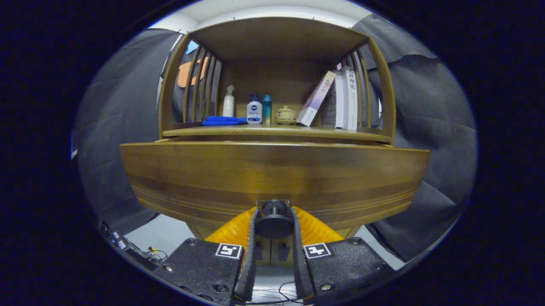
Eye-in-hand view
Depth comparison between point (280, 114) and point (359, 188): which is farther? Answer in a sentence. When point (280, 114) and point (359, 188) are compared by camera distance, the farther is point (280, 114).
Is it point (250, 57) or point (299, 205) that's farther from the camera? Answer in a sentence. Of the two, point (250, 57) and point (299, 205), the farther is point (250, 57).
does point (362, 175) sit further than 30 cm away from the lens No
